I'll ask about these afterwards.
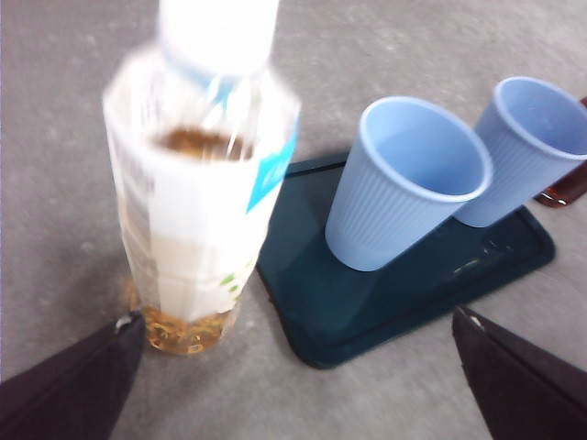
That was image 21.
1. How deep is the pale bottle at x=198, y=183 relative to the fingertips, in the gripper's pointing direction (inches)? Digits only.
0.8
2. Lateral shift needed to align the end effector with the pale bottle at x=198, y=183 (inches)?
left: 1.3
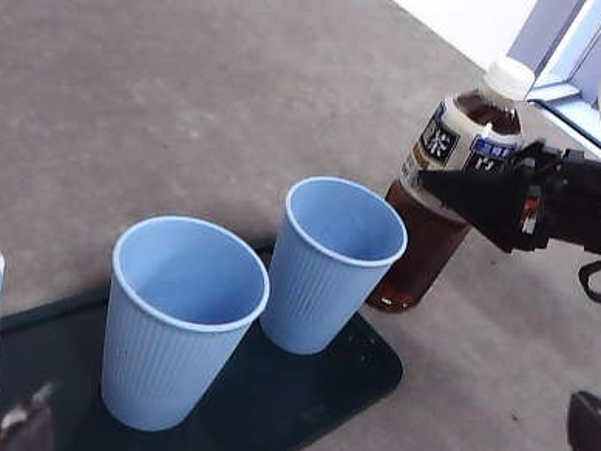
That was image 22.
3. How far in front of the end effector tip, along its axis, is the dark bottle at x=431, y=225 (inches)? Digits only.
14.9
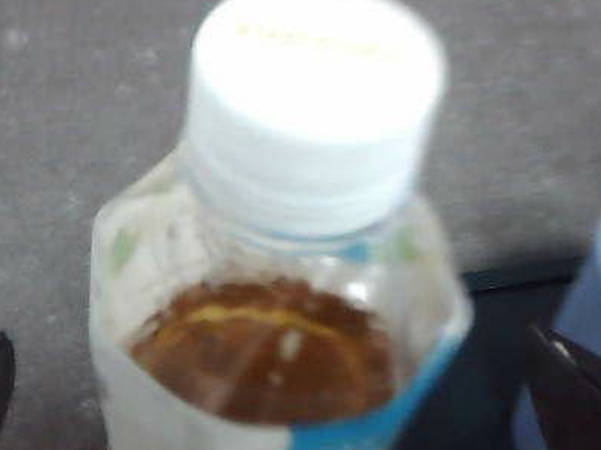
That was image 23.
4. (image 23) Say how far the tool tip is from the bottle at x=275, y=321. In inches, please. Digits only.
0.2
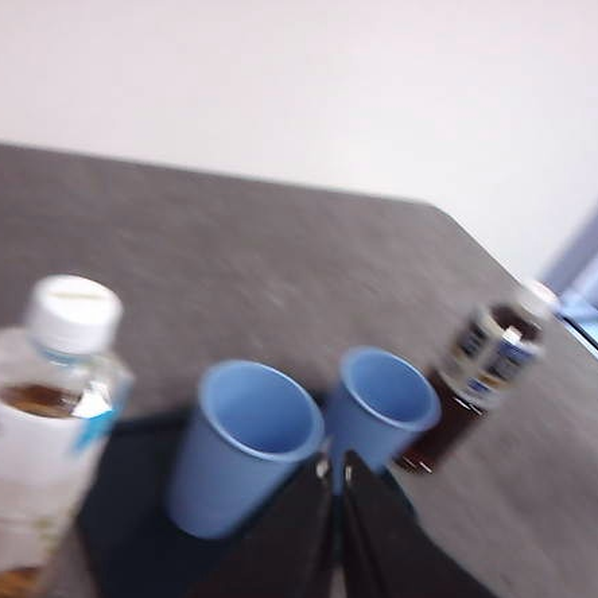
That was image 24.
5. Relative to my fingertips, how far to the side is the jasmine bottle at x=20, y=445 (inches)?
left: 5.2
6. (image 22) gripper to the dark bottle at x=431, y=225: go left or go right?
right
